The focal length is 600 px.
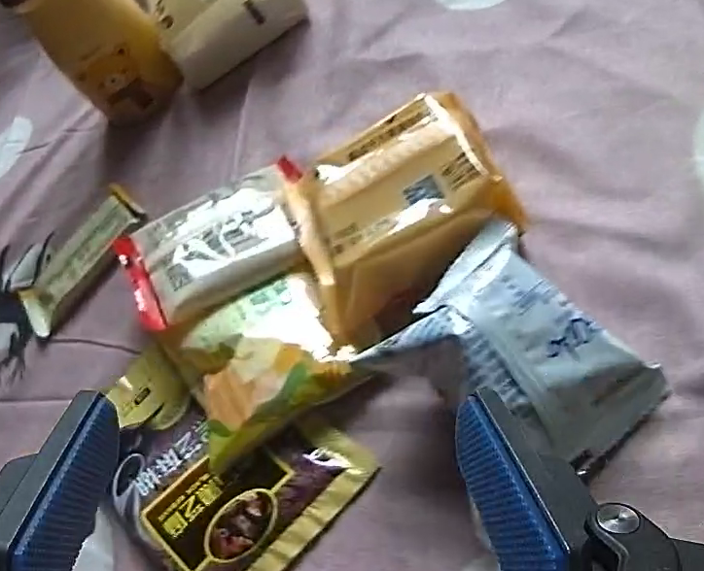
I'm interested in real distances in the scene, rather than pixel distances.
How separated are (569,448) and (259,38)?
290 mm

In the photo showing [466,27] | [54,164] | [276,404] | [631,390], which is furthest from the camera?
[54,164]

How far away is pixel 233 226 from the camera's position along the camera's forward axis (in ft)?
0.84

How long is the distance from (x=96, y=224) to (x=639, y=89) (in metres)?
0.29

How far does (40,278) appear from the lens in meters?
0.32

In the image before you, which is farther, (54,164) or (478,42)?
(54,164)

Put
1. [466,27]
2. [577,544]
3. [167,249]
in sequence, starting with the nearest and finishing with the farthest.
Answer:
1. [577,544]
2. [167,249]
3. [466,27]

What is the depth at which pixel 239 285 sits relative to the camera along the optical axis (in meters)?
0.24

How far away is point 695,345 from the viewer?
0.571ft

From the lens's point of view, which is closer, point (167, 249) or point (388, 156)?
point (388, 156)

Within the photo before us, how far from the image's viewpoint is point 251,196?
27.1cm

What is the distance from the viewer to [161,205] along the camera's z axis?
1.040 feet

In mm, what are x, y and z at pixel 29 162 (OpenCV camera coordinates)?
(-242, -91, 398)

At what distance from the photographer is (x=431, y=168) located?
217mm

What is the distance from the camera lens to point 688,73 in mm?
218

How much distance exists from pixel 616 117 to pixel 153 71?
0.28 m

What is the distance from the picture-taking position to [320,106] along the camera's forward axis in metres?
0.30

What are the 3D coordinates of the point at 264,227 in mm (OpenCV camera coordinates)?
(-37, -25, 253)

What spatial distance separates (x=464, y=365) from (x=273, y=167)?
169 mm

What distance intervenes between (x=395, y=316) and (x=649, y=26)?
0.591 feet

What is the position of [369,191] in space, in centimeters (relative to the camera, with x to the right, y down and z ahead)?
(0.7, -3.5, 22.5)

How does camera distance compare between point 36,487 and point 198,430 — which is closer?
point 36,487

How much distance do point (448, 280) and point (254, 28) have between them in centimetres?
22.0
